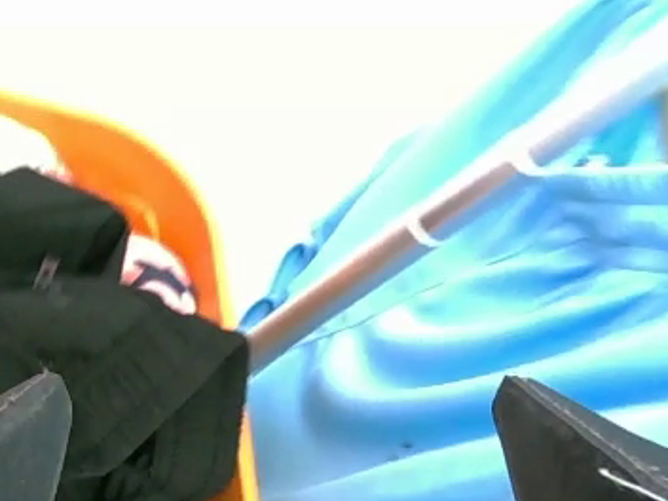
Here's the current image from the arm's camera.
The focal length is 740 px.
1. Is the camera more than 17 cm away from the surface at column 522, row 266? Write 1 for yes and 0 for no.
1
